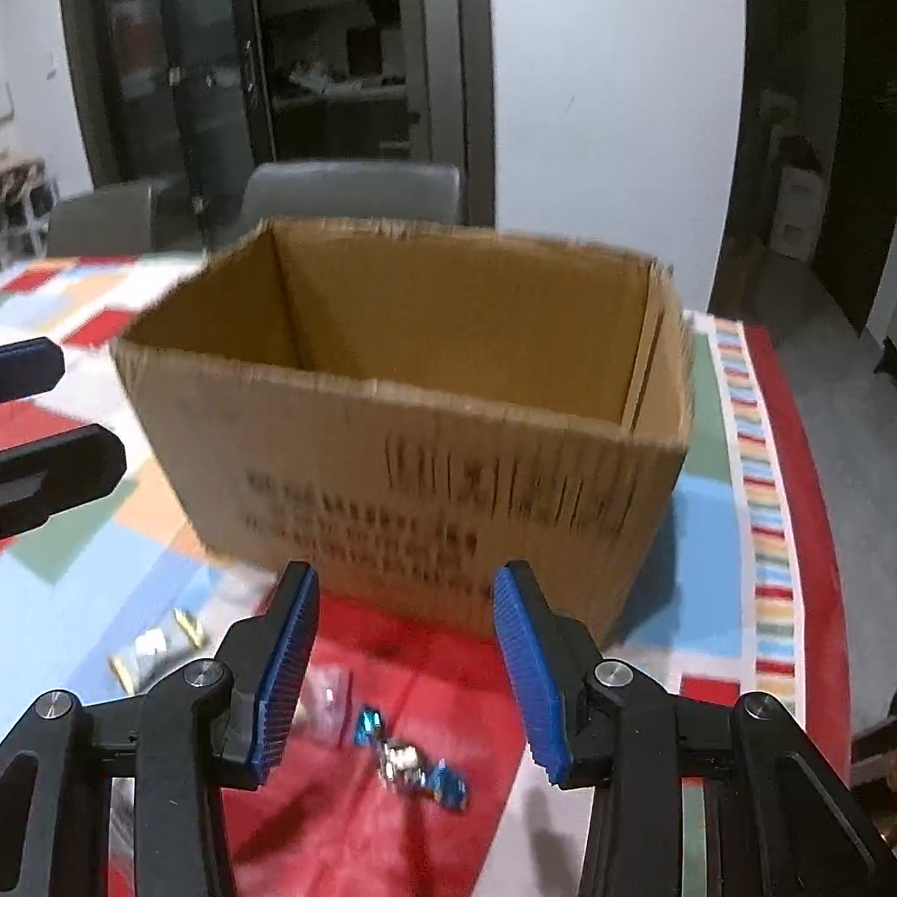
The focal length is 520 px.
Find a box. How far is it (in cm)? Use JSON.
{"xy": [396, 406], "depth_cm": 15.8}
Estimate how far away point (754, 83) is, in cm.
222.3
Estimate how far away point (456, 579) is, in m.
0.212
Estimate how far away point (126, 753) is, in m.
0.062
